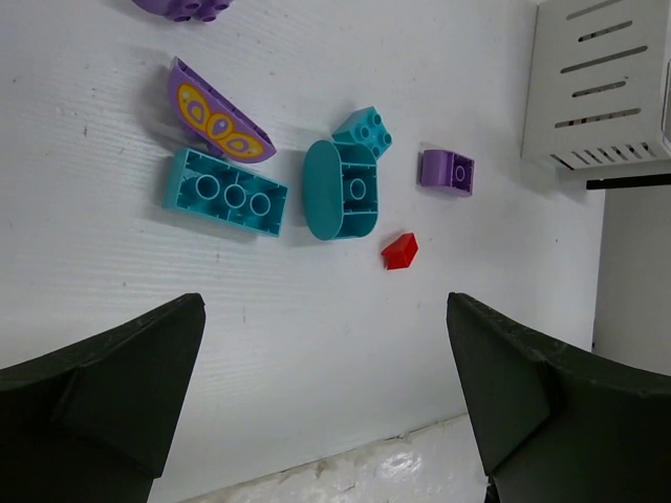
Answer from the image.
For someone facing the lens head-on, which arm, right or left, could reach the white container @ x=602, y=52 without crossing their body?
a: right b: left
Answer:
b
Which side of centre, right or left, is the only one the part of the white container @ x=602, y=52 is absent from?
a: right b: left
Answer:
b
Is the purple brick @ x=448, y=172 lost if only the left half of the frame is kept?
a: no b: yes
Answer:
b
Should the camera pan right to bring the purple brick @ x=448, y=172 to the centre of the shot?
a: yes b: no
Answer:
a
